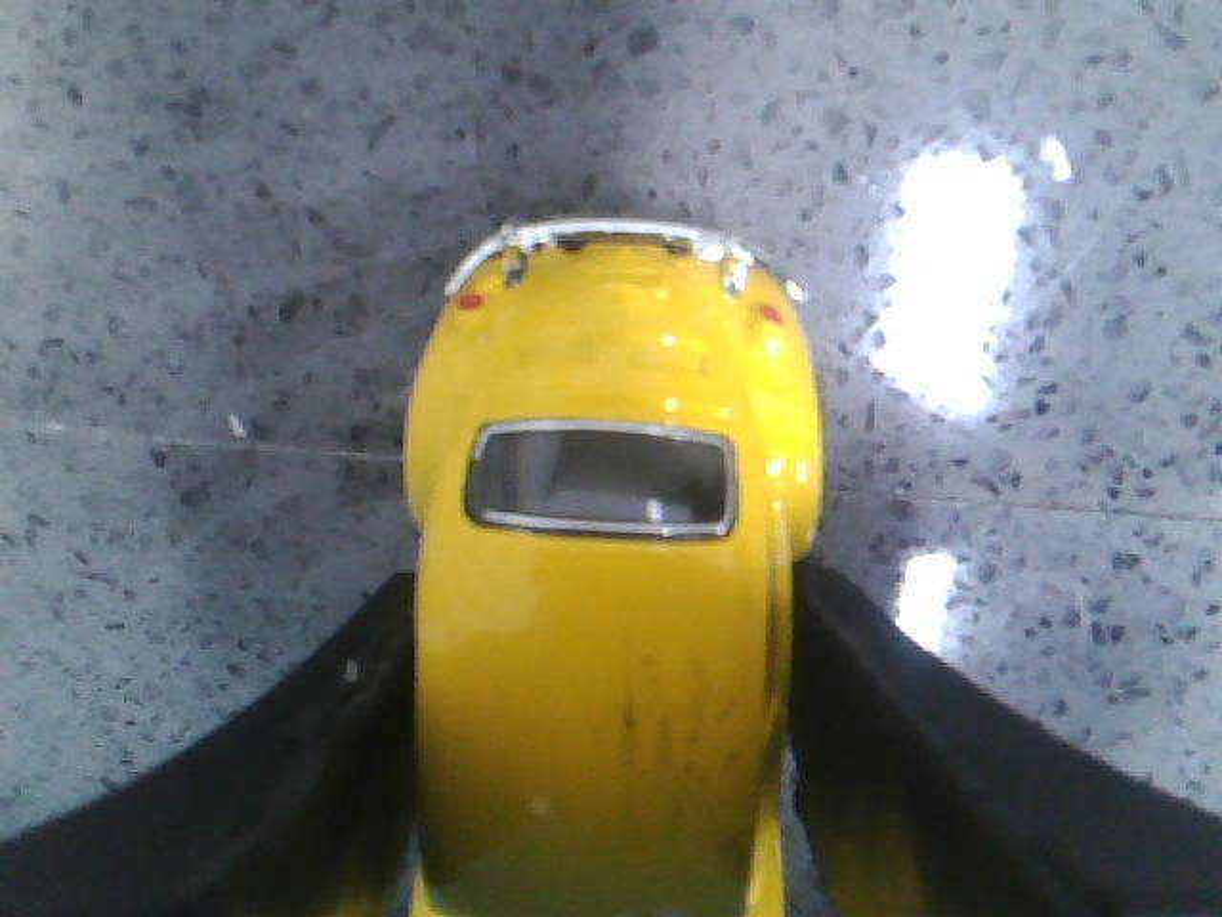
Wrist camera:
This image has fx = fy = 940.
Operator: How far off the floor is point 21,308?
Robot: It's 0.0cm up.
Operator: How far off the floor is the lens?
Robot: The camera is at 11.5cm.
